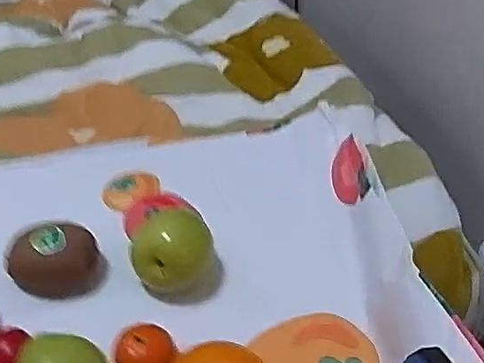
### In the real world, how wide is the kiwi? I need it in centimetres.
6.5 centimetres.

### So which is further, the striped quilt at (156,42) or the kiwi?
The striped quilt.

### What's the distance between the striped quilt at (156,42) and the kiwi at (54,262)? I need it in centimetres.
63.6 centimetres.

